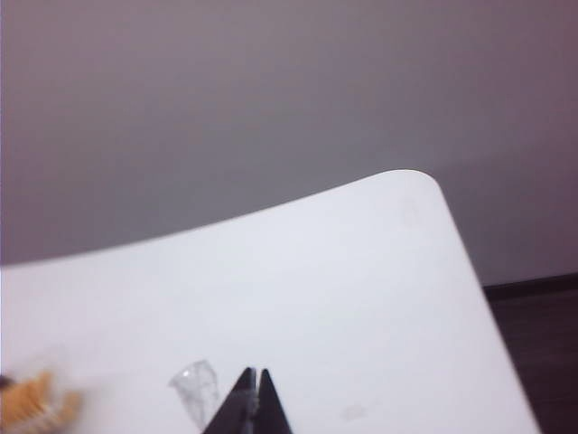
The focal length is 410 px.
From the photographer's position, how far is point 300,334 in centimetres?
35.0

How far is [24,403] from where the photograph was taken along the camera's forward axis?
12.83 inches

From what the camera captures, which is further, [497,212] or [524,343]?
[524,343]

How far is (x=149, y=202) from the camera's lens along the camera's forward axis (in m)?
0.923

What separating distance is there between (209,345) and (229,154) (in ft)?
1.702

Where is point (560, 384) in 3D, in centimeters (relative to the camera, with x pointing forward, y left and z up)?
(94.8, -61.5, -39.0)

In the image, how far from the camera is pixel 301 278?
1.309ft

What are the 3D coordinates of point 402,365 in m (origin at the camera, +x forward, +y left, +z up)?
(0.302, -0.079, -0.110)

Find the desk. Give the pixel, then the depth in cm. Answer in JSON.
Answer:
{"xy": [343, 271], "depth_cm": 38.9}

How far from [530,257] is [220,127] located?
2.591 feet

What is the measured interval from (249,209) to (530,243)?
0.661 meters

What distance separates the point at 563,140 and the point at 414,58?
0.346m

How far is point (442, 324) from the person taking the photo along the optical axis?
0.317 meters

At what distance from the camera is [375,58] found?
694mm

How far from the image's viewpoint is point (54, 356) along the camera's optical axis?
42.4 centimetres

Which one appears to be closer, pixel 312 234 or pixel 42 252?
pixel 312 234

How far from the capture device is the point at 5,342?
0.468 meters
